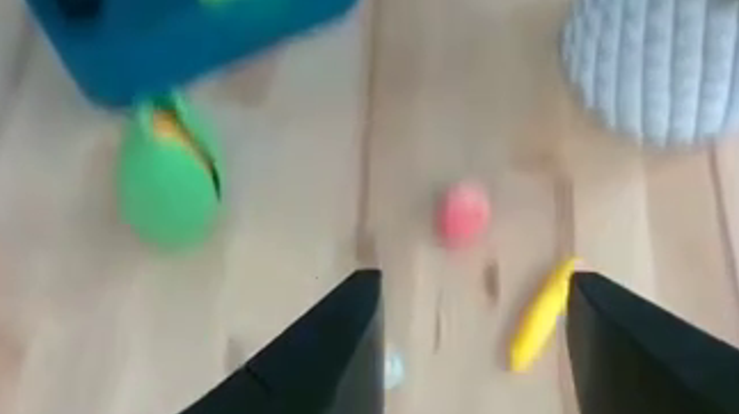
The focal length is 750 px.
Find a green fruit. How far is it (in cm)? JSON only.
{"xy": [170, 179], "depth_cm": 31.0}
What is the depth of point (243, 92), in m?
0.415
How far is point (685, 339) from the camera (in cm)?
8.2
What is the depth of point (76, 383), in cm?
33.0
